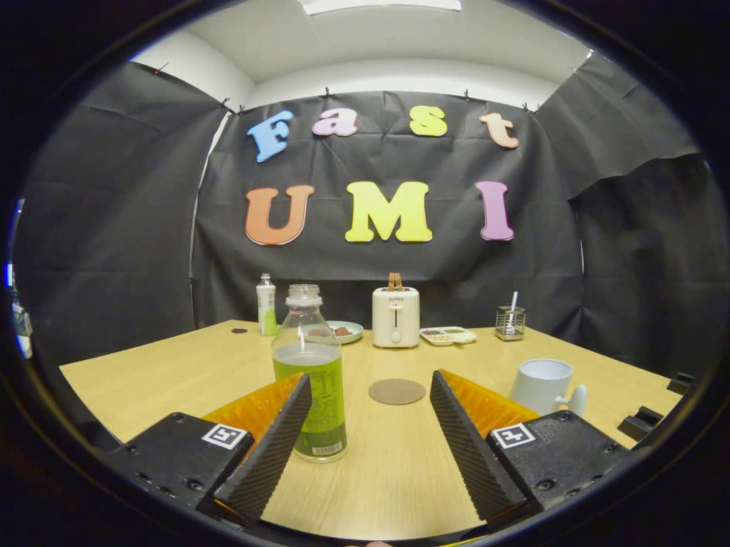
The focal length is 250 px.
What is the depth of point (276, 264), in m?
0.920
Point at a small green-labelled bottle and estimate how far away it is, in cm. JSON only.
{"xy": [268, 305], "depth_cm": 67.4}
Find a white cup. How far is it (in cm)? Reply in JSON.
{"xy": [544, 387], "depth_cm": 19.8}
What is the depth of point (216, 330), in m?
0.679
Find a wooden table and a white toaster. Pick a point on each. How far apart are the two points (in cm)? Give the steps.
Wooden table: pixel (185, 372), depth ≈ 31.7 cm
White toaster: pixel (395, 317), depth ≈ 60.1 cm
Gap across the image ≈ 41.1 cm
Depth gap = 60.1 - 31.7 = 28.4 cm
Straight-line distance = sqrt(gap across the image^2 + depth gap^2) = sqrt(41.1^2 + 28.4^2) = 50.0 cm
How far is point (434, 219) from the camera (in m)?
0.931
